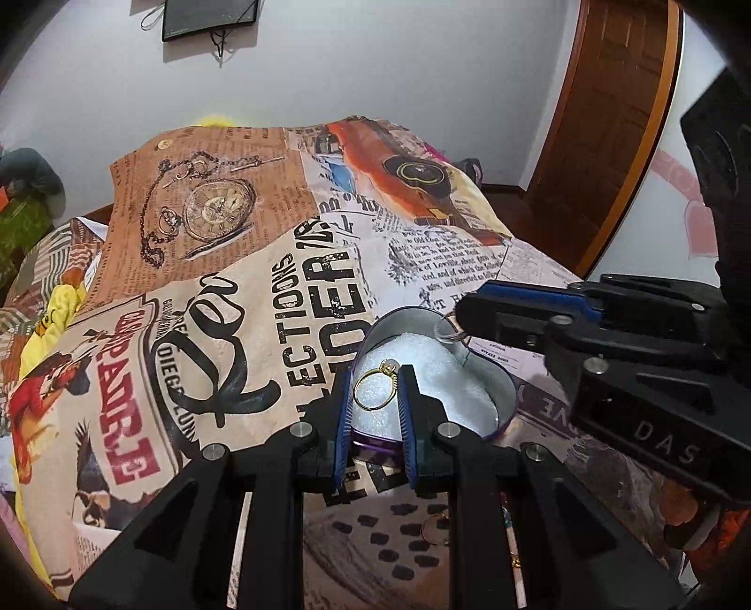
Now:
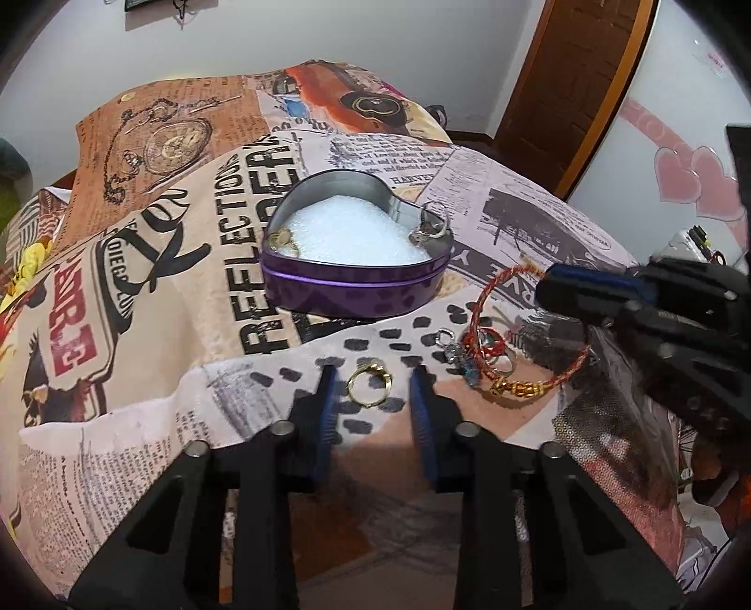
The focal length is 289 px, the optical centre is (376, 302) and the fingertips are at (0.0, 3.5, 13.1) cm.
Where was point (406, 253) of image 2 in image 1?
[480, 410]
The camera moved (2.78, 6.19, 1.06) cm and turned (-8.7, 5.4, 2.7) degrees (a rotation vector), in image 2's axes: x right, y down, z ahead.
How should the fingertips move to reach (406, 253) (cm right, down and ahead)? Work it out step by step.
Match in image 1: (480, 410)
Lens distortion: too large to triangulate
Depth by eye ≈ 14.9 cm
Right of the camera = (x - centre x) * depth / focal length = (406 - 376) * 14.9 / 289 = 1.5 cm
Down from the camera = (y - centre y) * depth / focal length = (253 - 302) * 14.9 / 289 = -2.5 cm
From the fingertips = (right, down, depth) - fingertips = (1.5, -2.5, 14.9) - (0.0, 3.5, 13.1) = (1.5, -6.0, 1.8) cm
Between the fingers? no
